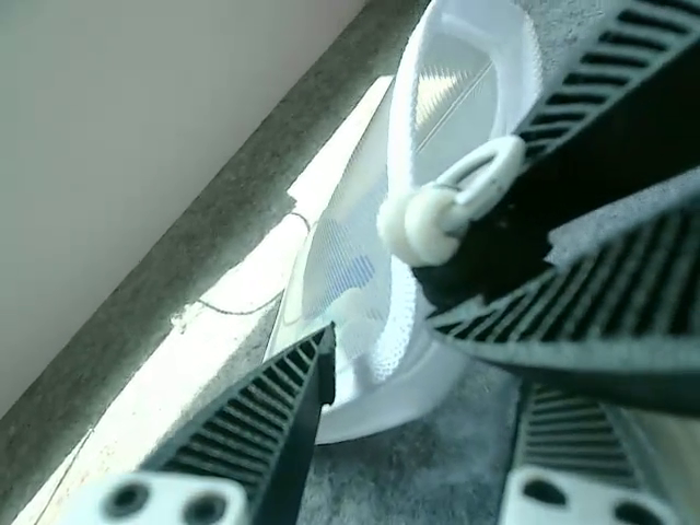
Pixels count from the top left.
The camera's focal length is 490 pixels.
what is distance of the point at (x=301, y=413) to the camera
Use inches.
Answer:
Approximately 4.0 in.
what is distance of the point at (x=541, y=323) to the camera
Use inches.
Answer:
Approximately 2.9 in.
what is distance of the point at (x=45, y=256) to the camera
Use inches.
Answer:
Approximately 16.2 in.
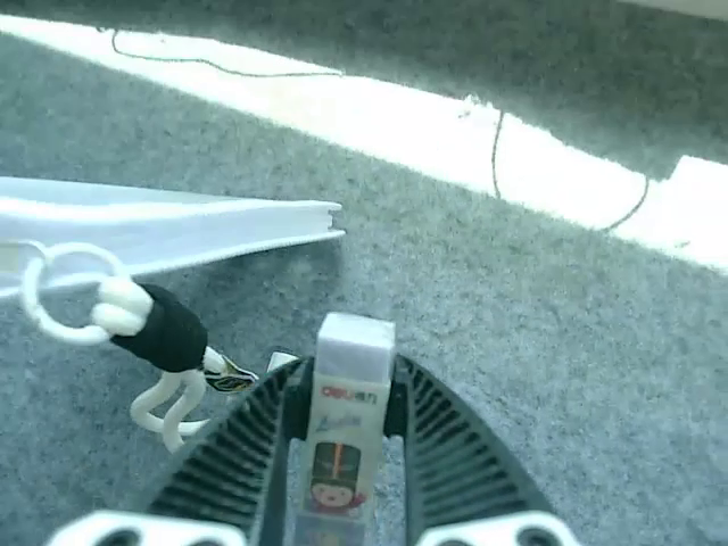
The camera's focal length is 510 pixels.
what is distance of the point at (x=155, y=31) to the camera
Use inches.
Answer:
Approximately 15.7 in.
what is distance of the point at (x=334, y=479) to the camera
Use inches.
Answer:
Approximately 4.8 in.
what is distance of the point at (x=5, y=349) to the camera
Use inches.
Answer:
Approximately 12.1 in.
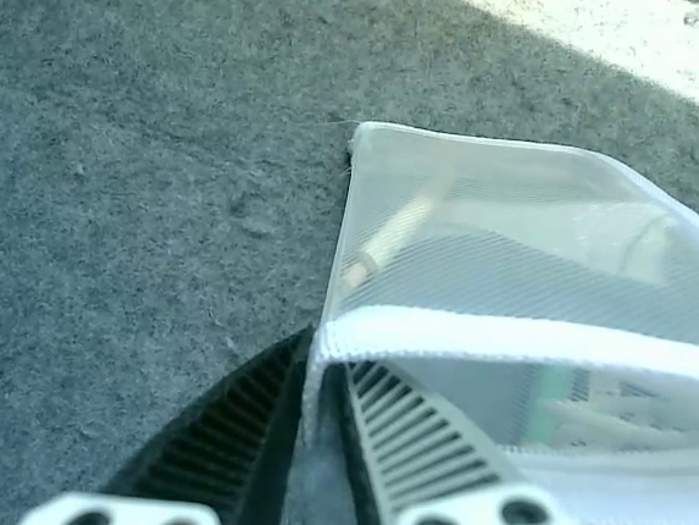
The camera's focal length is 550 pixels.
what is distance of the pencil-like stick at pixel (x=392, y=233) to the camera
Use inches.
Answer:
Approximately 10.3 in.
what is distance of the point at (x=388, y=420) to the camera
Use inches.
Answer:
Approximately 4.0 in.
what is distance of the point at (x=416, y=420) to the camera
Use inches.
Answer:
Approximately 4.0 in.
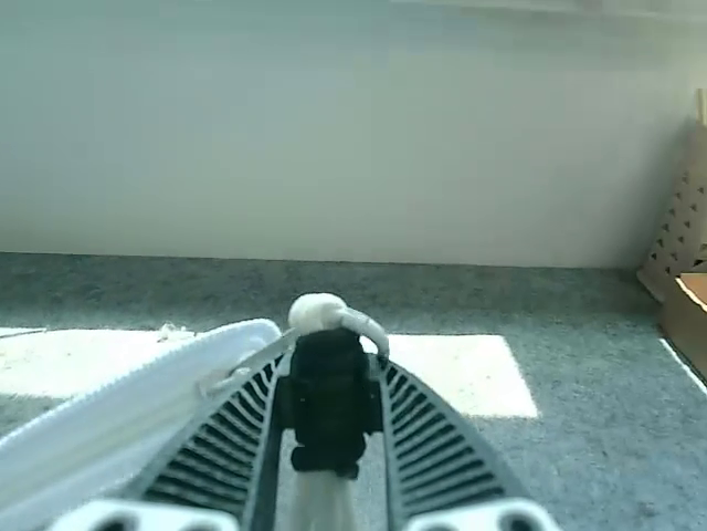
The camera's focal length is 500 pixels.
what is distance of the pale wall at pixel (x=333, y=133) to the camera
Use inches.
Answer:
Approximately 17.3 in.
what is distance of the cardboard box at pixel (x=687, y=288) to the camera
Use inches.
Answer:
Approximately 15.8 in.
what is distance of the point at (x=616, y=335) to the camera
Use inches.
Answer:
Approximately 16.7 in.
